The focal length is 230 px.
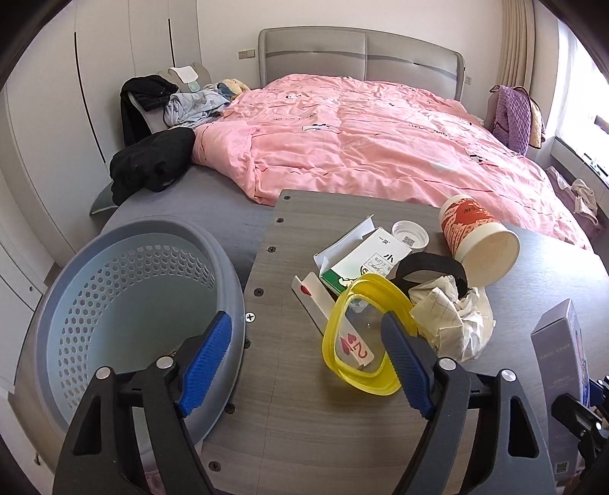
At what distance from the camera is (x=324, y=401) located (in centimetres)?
13.5

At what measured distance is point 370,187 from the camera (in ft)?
1.49

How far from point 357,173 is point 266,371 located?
44.8cm

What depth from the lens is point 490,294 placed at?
18.3 centimetres

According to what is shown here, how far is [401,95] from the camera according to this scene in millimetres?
1354

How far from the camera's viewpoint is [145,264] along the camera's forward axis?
258mm

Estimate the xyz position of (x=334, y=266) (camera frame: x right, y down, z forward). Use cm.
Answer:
(2.2, 0.5, 17.5)

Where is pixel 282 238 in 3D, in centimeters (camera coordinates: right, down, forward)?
(-2.3, -2.1, 23.2)

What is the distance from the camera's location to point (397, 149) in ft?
1.78

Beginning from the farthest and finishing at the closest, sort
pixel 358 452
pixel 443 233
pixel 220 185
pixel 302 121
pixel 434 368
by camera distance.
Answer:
pixel 302 121
pixel 220 185
pixel 443 233
pixel 358 452
pixel 434 368

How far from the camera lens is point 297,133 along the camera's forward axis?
62.7cm

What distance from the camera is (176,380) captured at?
6.5 cm

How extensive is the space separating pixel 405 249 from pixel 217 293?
6.11 inches

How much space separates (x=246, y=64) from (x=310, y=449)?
7.866 ft

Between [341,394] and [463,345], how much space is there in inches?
3.44

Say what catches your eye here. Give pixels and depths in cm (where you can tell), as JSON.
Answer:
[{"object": "green-and-white carton", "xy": [365, 262], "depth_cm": 17.9}, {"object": "grey perforated basket", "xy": [95, 289]}, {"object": "white cap", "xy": [408, 234], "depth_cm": 22.6}, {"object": "red-printed playing card", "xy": [356, 348], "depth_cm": 14.6}]

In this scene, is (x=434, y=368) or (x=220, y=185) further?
(x=220, y=185)

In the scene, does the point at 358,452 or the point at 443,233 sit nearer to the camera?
the point at 358,452
